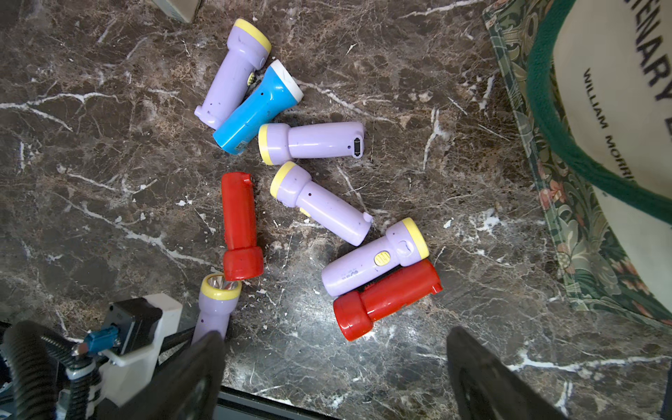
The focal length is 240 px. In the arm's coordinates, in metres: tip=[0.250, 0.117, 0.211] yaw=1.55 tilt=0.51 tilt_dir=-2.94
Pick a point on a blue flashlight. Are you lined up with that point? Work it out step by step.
Blue flashlight: at (278, 93)
Spot straight below the gripper: (354, 263)
Gap right in the picture ≈ -0.087 m
Gap up in the picture ≈ 0.177 m
Picture right, in the arm's axes = (cos(yaw), sin(yaw)) = (cos(1.55), sin(1.55)) = (0.021, 1.000)
Picture up, in the arm's axes = (-sin(yaw), cos(yaw)) = (-1.000, 0.021)
Move = gap right × picture right + gap up × picture up = -0.087 × (0.021, 1.000) + 0.177 × (-1.000, 0.021) = (-0.179, -0.083) m
Target = tip + move = (0.250, 0.117) + (-0.179, -0.083) = (0.071, 0.034) m
Distance to move = √((-0.179)² + (-0.083)²) = 0.197 m
Lined up (within 0.02 m)? 0.197 ≥ 0.02, so no
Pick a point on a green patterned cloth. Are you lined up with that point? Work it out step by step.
Green patterned cloth: at (605, 285)
Spot straight below the gripper: (354, 263)
Gap right in the picture ≈ 0.247 m
Gap up in the picture ≈ -0.012 m
Picture right, in the arm's axes = (cos(yaw), sin(yaw)) = (cos(1.55), sin(1.55)) = (0.021, 1.000)
Picture up, in the arm's axes = (-sin(yaw), cos(yaw)) = (-1.000, 0.021)
Move = gap right × picture right + gap up × picture up = 0.247 × (0.021, 1.000) + (-0.012) × (-1.000, 0.021) = (0.017, 0.247) m
Target = tip + move = (0.250, 0.117) + (0.017, 0.247) = (0.267, 0.364) m
Distance to move = √(0.017² + 0.247²) = 0.248 m
Lined up (within 0.02 m)? 0.248 ≥ 0.02, so no
